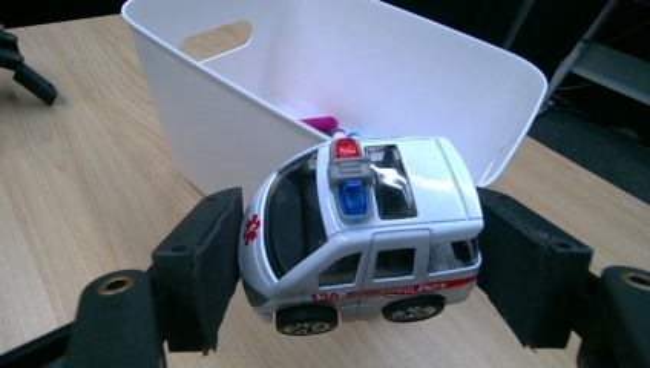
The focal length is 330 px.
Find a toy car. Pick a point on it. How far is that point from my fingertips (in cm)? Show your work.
Where the fingertips would meet: at (350, 209), depth ~ 11.2 cm
Toy car: at (362, 226), depth ~ 7.3 cm
Forward = object depth - fingertip depth = 7.3 - 11.2 = -3.9 cm
Right of the fingertips ~ 0.0 cm
Down from the fingertips ~ 0.1 cm
Distance = sqrt(forward**2 + right**2 + down**2) = sqrt((-3.9)**2 + 0.0**2 + 0.1**2) = 3.9 cm
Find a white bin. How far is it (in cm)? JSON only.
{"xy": [350, 60], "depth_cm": 33.2}
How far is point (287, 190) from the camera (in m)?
0.09
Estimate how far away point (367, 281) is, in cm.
7.8
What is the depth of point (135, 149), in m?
0.33
